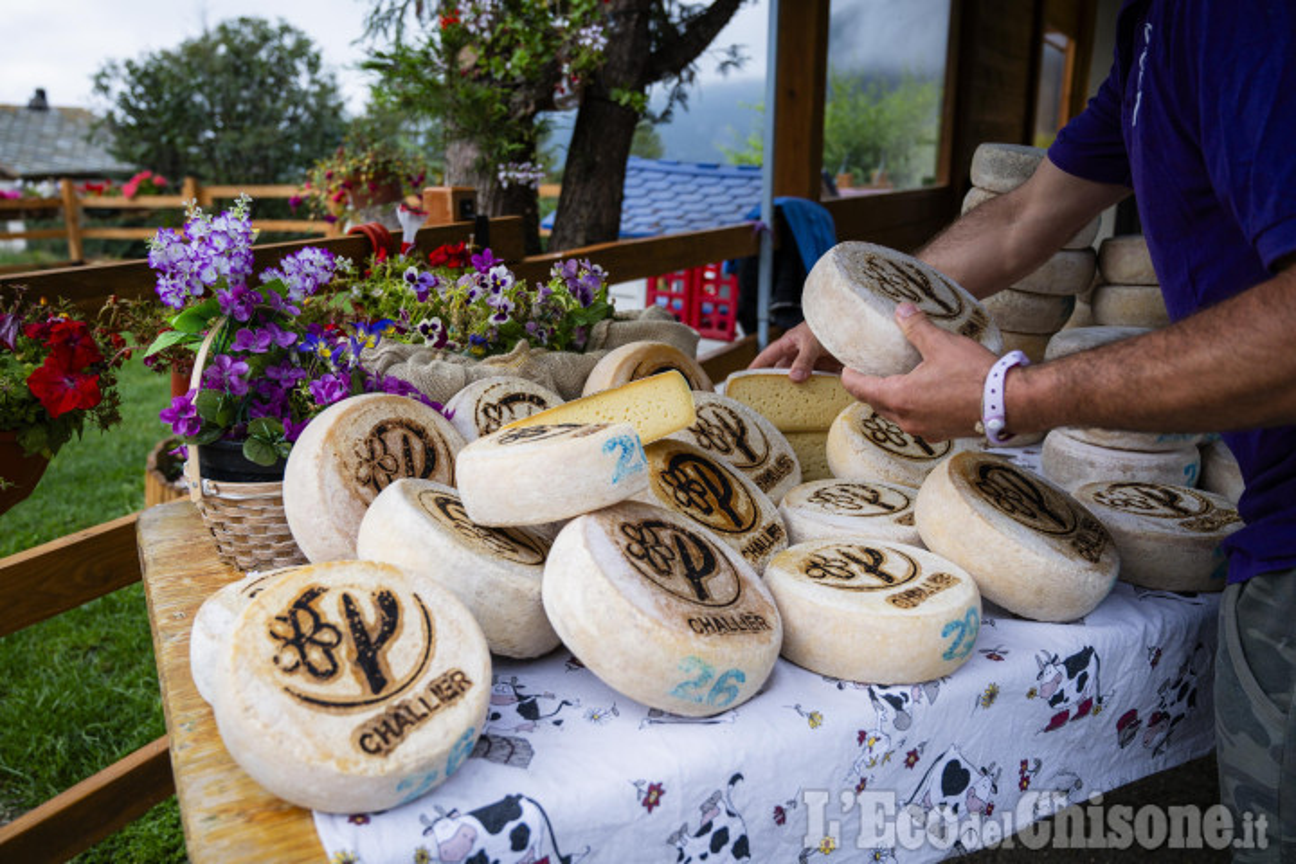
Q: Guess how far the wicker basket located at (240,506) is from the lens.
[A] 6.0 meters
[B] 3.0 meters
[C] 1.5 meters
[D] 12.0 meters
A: [C]
